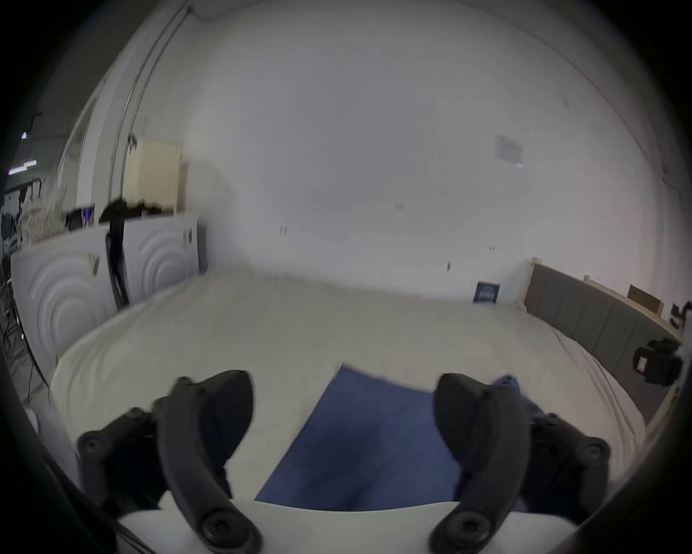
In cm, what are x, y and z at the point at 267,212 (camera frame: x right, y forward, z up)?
(-47.2, 113.8, 39.5)

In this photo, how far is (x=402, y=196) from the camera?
1.027 meters

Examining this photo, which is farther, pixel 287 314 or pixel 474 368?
pixel 287 314

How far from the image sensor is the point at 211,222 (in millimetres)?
1202

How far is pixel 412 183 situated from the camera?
99.8cm

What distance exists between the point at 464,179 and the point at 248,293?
1269 mm

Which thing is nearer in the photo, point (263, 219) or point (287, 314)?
point (287, 314)

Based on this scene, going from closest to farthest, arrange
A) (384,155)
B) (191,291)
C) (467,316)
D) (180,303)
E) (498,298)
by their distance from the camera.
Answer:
1. (180,303)
2. (191,291)
3. (467,316)
4. (384,155)
5. (498,298)

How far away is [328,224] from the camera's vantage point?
43.96 inches

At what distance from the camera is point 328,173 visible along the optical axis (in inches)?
40.86

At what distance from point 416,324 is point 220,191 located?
1407mm

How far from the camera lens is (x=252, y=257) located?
122.8cm

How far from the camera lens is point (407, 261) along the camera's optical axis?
1120 mm

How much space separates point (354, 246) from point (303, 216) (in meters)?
0.338

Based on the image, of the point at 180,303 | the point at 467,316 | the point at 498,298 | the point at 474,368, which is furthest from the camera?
the point at 498,298

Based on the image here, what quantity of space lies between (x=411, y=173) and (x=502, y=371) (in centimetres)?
100.6

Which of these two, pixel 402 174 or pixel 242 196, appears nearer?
pixel 402 174

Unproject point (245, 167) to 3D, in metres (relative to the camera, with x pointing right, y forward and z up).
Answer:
(-0.635, 1.072, 0.700)

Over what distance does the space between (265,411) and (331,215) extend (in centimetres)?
98.6

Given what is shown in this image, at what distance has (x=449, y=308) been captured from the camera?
0.941 meters

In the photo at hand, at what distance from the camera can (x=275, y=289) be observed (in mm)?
925

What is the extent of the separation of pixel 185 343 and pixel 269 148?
1128 mm

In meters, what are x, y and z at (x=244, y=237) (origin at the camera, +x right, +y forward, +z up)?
(-0.655, 1.199, 0.264)
